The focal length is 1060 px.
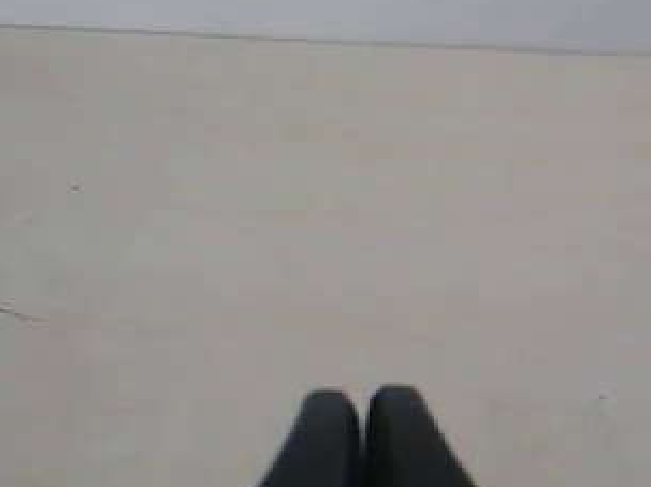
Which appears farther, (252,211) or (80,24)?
(80,24)

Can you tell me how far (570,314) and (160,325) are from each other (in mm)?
218

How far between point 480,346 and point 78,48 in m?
0.33

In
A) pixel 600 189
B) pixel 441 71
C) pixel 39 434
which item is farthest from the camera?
pixel 441 71

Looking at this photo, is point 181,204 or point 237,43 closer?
point 181,204

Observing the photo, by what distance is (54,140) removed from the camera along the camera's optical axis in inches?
24.88

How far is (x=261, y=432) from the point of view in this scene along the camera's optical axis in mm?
507

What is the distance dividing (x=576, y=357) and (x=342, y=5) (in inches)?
11.04

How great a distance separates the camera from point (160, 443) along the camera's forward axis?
1.640 feet

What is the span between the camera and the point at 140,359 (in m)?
0.53

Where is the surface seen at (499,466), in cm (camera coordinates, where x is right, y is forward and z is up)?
(8.2, 50.4, -10.5)

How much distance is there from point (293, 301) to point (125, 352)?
9.0 cm

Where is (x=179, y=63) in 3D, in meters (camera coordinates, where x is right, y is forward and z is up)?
(-0.096, 0.692, 0.118)

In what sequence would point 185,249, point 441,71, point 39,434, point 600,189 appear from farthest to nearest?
point 441,71 → point 600,189 → point 185,249 → point 39,434

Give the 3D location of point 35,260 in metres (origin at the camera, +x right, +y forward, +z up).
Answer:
(-0.152, 0.568, -0.009)

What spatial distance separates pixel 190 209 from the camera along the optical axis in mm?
603

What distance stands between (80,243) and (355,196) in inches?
6.20

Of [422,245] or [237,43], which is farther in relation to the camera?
[237,43]

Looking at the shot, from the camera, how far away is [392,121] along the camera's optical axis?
67.0 centimetres

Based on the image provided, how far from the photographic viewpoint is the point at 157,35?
2.325ft

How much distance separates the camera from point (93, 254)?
0.57 meters

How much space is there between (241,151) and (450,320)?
17.0cm

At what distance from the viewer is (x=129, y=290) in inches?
21.99
